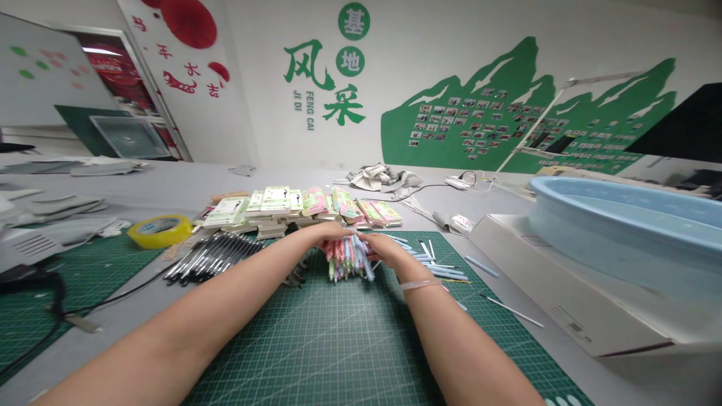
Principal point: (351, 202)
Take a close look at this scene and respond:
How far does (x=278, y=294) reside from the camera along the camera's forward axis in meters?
0.349

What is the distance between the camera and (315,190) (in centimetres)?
65.6

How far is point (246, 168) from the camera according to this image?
1.065 meters

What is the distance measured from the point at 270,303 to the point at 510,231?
0.592 m

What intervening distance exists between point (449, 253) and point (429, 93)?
3021 mm

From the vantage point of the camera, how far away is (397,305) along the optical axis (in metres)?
0.341

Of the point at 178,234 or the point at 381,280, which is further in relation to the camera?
the point at 178,234

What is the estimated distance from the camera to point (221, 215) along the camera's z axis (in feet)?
1.730

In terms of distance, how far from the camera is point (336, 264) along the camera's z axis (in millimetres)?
372

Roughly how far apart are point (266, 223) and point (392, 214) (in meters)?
0.418

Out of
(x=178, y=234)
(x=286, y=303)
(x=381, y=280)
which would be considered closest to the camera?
(x=286, y=303)

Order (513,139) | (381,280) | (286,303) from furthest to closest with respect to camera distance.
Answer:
1. (513,139)
2. (381,280)
3. (286,303)

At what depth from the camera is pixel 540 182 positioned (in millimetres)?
419

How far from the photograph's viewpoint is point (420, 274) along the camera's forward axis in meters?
0.295

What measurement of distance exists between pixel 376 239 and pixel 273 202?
0.317 metres

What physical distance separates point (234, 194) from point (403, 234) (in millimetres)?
679

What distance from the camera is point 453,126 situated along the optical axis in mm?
2901

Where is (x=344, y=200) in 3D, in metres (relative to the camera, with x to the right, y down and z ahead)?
(-0.024, -0.009, 0.631)

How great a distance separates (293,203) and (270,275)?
1.071 feet

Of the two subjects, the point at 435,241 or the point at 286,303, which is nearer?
the point at 286,303

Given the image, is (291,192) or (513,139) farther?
(513,139)

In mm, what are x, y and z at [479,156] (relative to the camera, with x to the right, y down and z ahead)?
(2502, -1187, 3409)

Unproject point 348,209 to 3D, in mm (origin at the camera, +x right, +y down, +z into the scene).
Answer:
(-10, 31, 579)
